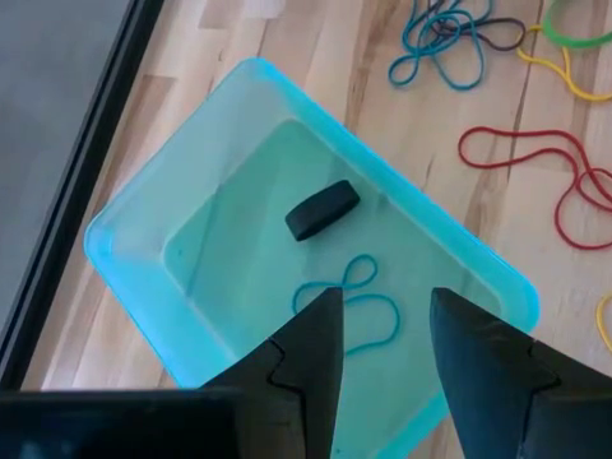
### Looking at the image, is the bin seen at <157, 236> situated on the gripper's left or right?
Left.

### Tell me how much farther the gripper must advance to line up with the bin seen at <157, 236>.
22.5 cm.

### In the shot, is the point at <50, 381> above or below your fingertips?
Below.

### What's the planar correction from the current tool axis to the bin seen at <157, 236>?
Left by 17.2 cm, down by 6.5 cm.

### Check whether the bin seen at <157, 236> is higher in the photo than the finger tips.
Yes.

